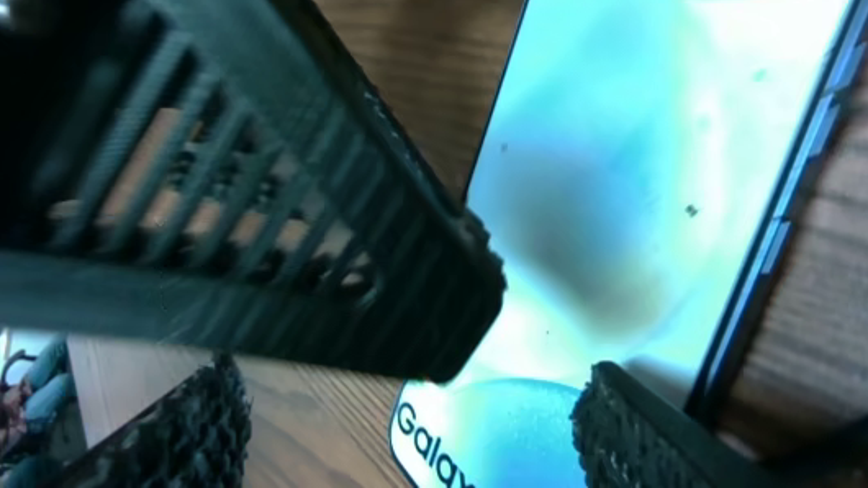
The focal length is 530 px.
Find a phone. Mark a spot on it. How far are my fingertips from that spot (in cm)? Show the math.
Where the fingertips would meet: at (423, 386), depth ≈ 9.5 cm
Phone: at (688, 51), depth ≈ 10.4 cm
Forward = object depth - fingertip depth = 10.4 - 9.5 = 0.9 cm
Right of the fingertips ≈ 5.2 cm
Down from the fingertips ≈ -6.2 cm
Straight-line distance = sqrt(forward^2 + right^2 + down^2) = sqrt(0.9^2 + 5.2^2 + (-6.2)^2) = 8.1 cm
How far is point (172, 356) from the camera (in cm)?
34.4
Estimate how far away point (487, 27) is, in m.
0.160
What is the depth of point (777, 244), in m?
0.093
